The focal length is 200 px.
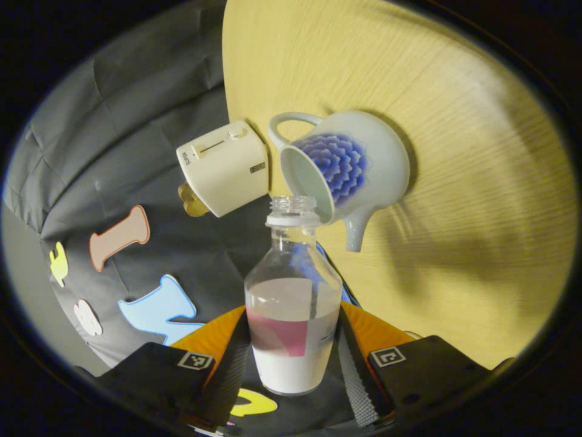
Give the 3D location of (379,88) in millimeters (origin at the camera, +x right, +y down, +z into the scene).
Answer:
(62, -102, 95)

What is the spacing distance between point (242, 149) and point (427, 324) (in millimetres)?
445

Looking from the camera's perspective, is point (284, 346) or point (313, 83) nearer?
point (284, 346)

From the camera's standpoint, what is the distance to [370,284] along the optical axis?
0.949 ft

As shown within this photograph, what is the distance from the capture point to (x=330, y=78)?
12.1cm

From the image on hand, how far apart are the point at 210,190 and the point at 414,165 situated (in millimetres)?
326

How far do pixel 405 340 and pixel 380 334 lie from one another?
16mm

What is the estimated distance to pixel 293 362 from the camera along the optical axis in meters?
0.092

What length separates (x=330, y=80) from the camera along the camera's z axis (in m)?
0.123

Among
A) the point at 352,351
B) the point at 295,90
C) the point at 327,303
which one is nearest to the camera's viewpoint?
the point at 352,351

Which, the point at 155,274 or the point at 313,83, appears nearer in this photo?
the point at 313,83

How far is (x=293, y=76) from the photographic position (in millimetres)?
152

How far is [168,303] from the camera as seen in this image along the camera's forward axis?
0.436m

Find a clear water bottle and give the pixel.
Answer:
(292,291)

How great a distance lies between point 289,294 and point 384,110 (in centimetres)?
15.0

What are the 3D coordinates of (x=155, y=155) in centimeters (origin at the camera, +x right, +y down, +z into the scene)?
(-37.4, -20.1, 41.5)

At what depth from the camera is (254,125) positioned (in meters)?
0.327

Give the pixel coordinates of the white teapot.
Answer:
[365, 164]

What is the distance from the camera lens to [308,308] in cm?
9.1
